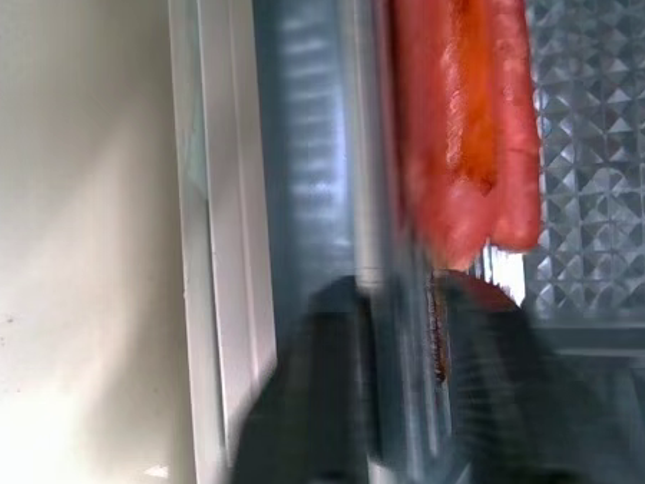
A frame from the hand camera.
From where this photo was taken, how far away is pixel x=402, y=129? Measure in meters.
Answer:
Around 0.093m.
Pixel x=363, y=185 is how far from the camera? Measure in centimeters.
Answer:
The camera is 9.0cm from pixel x=363, y=185.
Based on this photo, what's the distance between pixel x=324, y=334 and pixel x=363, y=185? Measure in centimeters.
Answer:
About 2.6cm.
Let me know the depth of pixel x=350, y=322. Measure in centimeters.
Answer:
Its depth is about 7.9cm.
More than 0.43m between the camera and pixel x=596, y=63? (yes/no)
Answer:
No
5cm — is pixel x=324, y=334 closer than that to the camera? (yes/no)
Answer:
No
